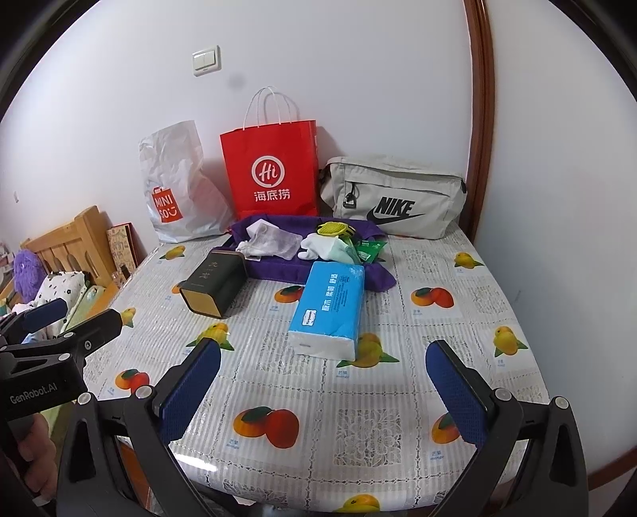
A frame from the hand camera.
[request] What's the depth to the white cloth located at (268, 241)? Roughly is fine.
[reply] About 538 millimeters.
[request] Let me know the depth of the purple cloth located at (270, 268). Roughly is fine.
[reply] About 464 millimeters.
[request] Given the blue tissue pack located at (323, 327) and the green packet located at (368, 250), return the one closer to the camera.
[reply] The closer one is the blue tissue pack.
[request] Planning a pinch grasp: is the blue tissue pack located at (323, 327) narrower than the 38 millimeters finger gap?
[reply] Nope
